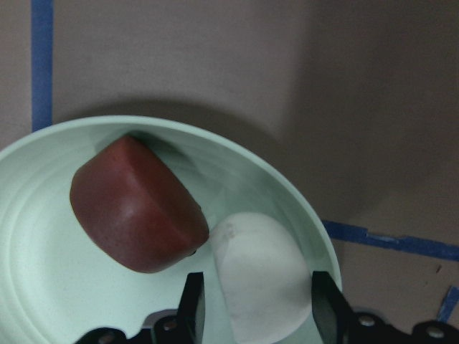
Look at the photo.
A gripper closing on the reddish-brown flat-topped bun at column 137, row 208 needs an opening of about 5.8 cm.
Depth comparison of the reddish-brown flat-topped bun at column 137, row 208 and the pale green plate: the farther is the pale green plate.
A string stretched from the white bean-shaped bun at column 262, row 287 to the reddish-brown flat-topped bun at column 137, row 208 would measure 6.4 cm.
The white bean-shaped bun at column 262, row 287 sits 14.7 cm from the camera.
